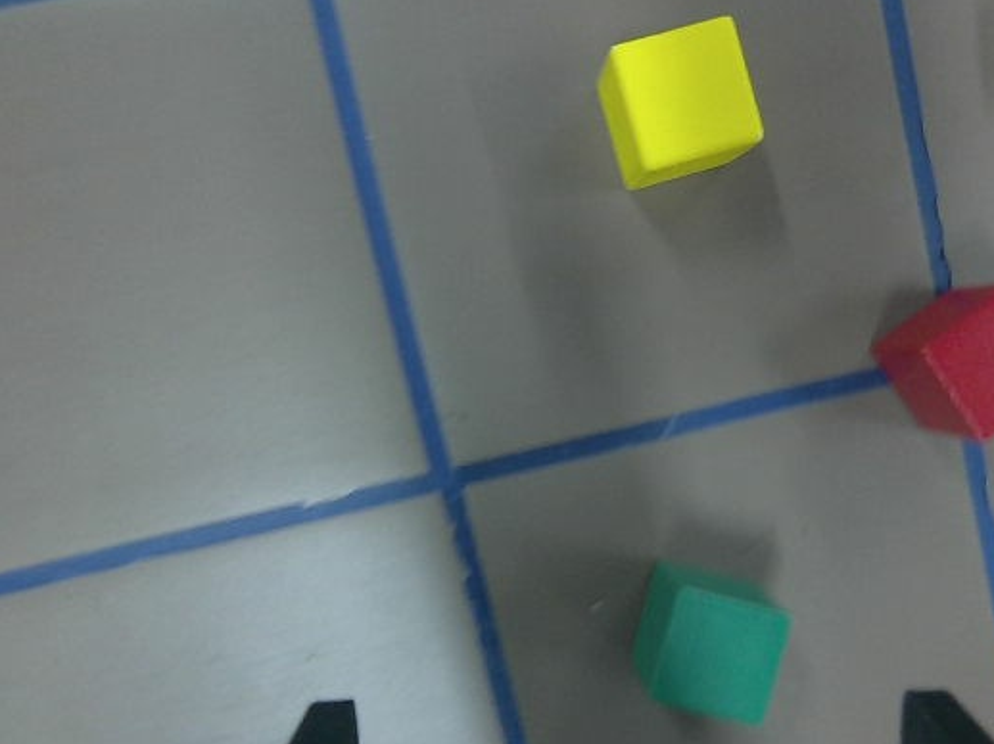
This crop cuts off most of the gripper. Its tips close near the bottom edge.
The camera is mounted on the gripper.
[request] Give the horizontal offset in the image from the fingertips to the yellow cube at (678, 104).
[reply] 3.4 centimeters to the right
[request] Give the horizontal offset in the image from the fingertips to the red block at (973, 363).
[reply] 15.6 centimeters to the right
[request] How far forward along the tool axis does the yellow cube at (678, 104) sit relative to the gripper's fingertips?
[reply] about 20.1 centimeters
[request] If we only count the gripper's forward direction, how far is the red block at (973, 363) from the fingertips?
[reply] about 20.8 centimeters
